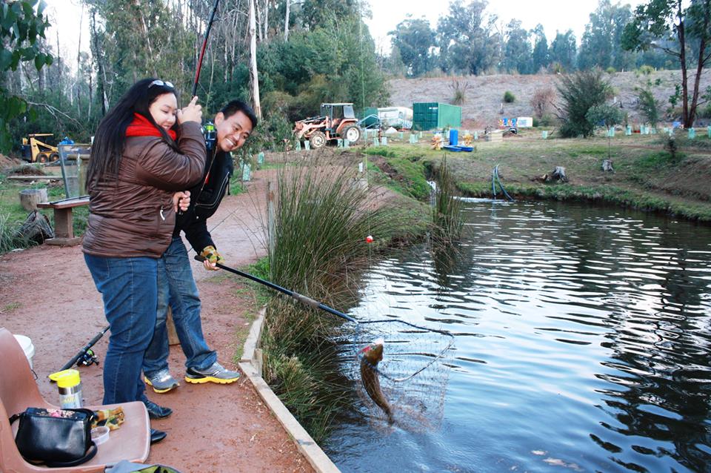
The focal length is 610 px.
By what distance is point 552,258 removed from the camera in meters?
9.05

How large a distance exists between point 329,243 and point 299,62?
28.2m

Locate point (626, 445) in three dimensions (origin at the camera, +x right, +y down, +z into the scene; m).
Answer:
(1.71, 1.32, 3.87)

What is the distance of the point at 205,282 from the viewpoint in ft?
20.0

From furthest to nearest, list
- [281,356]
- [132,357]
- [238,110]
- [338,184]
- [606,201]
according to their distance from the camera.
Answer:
1. [606,201]
2. [338,184]
3. [281,356]
4. [238,110]
5. [132,357]

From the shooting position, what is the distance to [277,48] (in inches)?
1282

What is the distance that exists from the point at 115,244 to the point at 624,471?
10.1 feet

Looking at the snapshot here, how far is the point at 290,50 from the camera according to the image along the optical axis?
106 feet

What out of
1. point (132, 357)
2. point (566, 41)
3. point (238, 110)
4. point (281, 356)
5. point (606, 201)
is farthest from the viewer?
point (566, 41)

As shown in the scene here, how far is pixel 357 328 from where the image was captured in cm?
559

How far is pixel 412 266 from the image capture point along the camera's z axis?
848 centimetres

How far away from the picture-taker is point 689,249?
9539mm

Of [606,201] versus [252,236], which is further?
[606,201]

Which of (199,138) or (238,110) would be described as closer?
(199,138)

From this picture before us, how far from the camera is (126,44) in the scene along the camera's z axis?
25.5m

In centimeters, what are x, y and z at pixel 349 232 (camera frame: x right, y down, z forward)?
(-6, -4, 550)

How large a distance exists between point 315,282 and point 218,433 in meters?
2.27

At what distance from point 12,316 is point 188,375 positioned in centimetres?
214

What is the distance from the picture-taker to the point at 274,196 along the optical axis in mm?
5113

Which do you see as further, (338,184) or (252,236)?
(252,236)

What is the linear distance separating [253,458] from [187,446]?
33cm

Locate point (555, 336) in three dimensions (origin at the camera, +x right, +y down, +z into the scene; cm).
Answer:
(185, 93, 568)

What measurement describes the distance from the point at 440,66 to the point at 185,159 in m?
66.7
